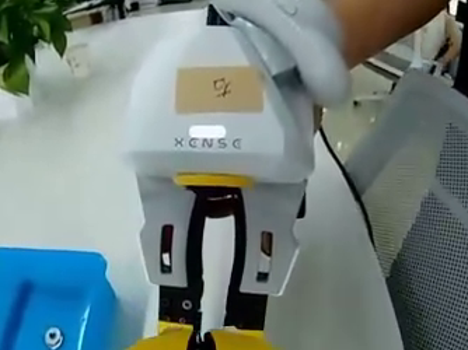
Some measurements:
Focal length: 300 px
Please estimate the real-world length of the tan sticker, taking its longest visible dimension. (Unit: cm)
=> 2.6 centimetres.
